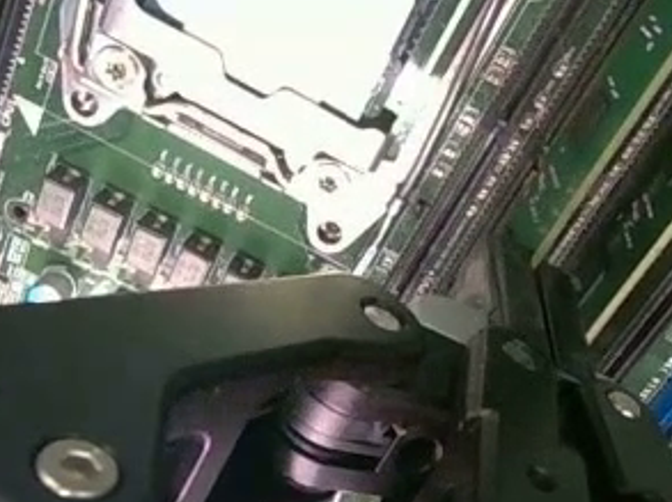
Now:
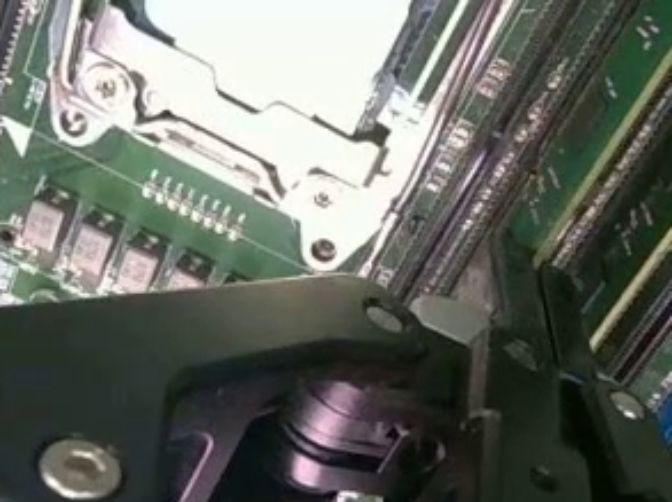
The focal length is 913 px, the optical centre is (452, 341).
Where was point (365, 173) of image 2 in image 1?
[371, 158]
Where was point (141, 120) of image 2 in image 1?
[150, 102]
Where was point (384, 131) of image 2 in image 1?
[390, 117]
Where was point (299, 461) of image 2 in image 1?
[297, 461]
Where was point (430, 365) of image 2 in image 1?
[428, 365]
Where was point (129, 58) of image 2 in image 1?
[139, 41]
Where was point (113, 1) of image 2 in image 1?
out of view
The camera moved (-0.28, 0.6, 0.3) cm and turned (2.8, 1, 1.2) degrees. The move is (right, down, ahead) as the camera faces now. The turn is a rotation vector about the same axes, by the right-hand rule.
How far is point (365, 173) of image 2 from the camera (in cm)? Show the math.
Match in image 1: (371, 158)
Lens distortion: small
With the camera's turn undone = (371, 158) rotated by (-2.8, -1, -1.2) degrees = (352, 206)
Disparity in y = 206 − 173 = 33 px
Pixels from centre = 206 − 341 = -135 px
Depth = (focal length × move down − pixels from centre × move ahead) / disparity = (913 × 0.6 − (-135) × 0.3) / 33 = (547.8 − (-40.5)) / 33 = 588.3 / 33 = 17.8 cm
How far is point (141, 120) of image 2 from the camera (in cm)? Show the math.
Match in image 1: (150, 102)
Lens distortion: small
With the camera's turn undone = (150, 102) rotated by (-2.8, -1, -1.2) degrees = (131, 154)
Disparity in y = 154 − 120 = 34 px
Pixels from centre = 154 − 341 = -187 px
Depth = (focal length × move down − pixels from centre × move ahead) / disparity = (913 × 0.6 − (-187) × 0.3) / 34 = (547.8 − (-56.1)) / 34 = 603.9 / 34 = 17.8 cm
